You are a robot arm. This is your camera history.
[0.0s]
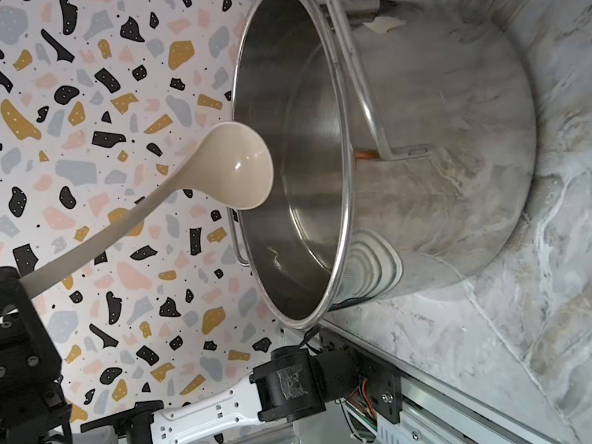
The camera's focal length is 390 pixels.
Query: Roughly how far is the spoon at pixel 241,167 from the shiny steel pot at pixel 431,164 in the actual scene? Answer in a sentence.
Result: The distance is about 162 millimeters.
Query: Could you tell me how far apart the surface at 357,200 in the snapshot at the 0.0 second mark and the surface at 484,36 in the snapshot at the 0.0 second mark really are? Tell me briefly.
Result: approx 166 millimeters
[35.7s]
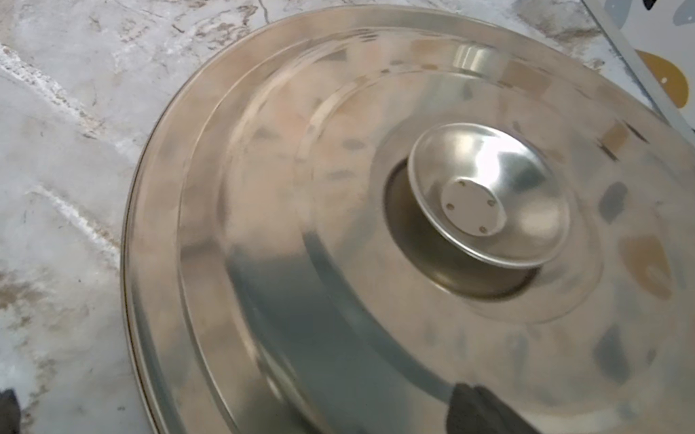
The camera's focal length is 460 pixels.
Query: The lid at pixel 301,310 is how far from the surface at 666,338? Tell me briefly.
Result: Roughly 121 millimeters in a straight line.
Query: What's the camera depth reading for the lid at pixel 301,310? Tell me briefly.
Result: Looks like 155 millimeters.
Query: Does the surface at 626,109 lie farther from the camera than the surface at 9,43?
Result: yep
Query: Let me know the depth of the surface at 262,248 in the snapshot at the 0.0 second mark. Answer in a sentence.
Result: It's 448 millimeters away.
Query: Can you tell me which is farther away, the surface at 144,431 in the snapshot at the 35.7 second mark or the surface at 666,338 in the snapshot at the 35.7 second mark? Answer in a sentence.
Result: It's the surface at 666,338 in the snapshot at the 35.7 second mark.
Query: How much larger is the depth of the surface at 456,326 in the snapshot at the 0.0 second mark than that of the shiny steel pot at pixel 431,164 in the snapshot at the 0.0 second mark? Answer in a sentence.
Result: Depth difference is 124 millimeters.
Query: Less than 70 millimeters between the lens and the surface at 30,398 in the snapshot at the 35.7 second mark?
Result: nope
